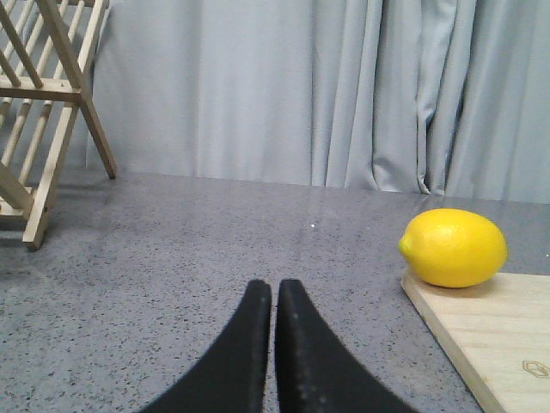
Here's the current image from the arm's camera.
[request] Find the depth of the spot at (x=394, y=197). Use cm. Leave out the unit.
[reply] 69.9
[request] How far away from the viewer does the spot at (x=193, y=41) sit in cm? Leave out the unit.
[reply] 67.5
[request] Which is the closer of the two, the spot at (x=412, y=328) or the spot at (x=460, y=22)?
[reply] spot at (x=412, y=328)
